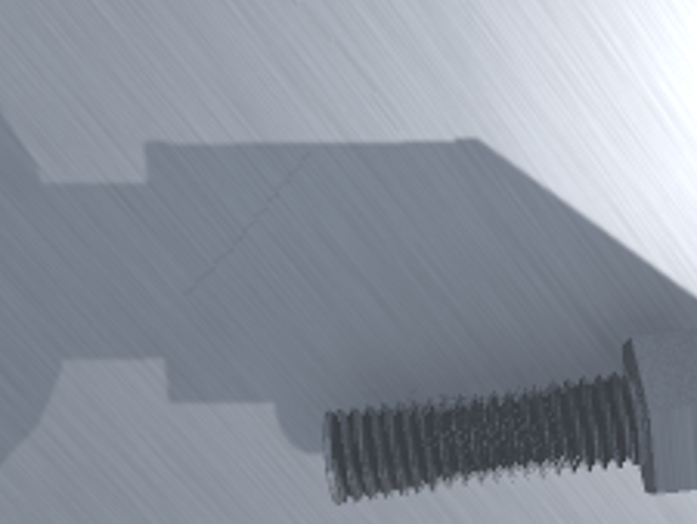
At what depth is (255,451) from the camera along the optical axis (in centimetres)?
13.0

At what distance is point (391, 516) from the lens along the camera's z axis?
0.132 metres

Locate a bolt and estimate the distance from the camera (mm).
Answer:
[587, 423], 115 mm

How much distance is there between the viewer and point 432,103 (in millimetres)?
116

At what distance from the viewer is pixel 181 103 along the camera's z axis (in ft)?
0.386

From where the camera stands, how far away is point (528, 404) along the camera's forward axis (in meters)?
0.117
